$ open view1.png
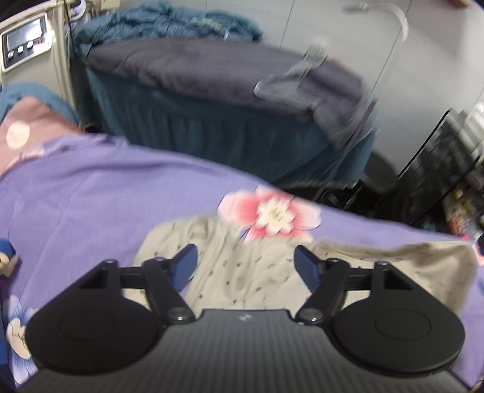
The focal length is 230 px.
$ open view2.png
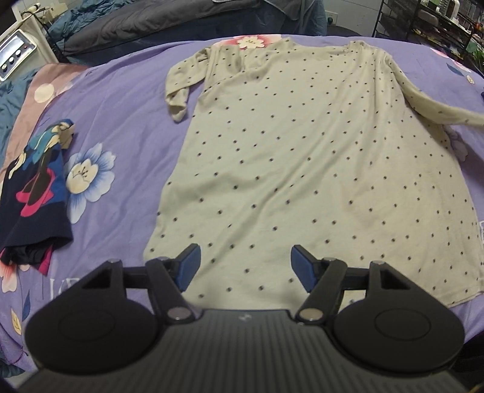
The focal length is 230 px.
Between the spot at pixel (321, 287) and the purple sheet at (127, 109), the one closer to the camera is the spot at pixel (321, 287).
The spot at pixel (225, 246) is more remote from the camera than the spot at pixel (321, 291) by seventeen centimetres.
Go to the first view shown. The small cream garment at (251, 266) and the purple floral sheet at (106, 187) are twenty-seven centimetres apart.
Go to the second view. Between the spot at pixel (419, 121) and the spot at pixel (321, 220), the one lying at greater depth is the spot at pixel (419, 121).
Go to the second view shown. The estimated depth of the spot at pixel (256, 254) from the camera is twenty-four centimetres.
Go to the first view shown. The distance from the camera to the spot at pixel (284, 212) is thirty-seven centimetres.
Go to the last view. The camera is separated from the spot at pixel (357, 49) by thirty-nine centimetres.
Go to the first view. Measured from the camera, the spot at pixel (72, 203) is twenty-nine centimetres away.
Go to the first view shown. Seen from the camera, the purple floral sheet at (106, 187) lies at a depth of thirty-three centimetres.
